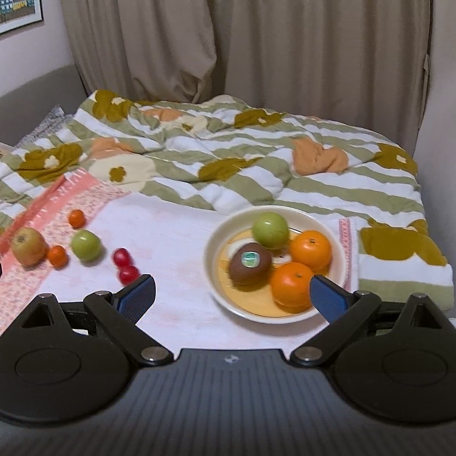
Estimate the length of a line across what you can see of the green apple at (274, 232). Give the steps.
True span ≈ 5.4 cm
Opposite edges: (256, 219), (287, 241)
Span in the image = √((287 − 256)² + (241 − 219)²) = 38 px
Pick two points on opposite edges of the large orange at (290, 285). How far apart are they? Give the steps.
True span ≈ 5.5 cm
Opposite edges: (288, 307), (293, 262)
Span in the image = √((293 − 288)² + (307 − 262)²) = 45 px
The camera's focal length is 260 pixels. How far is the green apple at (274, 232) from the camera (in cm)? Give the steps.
Depth = focal length × true span ÷ span in the image = 260 × 5.4 ÷ 38 = 36.9 cm
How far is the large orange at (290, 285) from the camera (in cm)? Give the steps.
Depth = focal length × true span ÷ span in the image = 260 × 5.5 ÷ 45 = 31.8 cm
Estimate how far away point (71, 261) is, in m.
0.389
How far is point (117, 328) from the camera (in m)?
0.067
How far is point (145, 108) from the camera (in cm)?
123.6
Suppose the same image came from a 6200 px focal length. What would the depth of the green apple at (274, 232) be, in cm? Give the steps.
Depth = focal length × true span ÷ span in the image = 6200 × 5.4 ÷ 38 = 881.1 cm
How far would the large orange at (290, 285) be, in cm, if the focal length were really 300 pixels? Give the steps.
Depth = focal length × true span ÷ span in the image = 300 × 5.5 ÷ 45 = 36.7 cm
